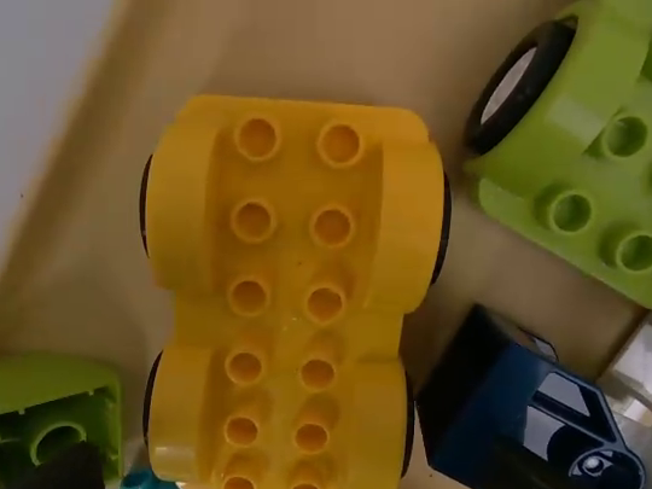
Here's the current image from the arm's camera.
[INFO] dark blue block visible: YES
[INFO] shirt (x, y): no shirt visible
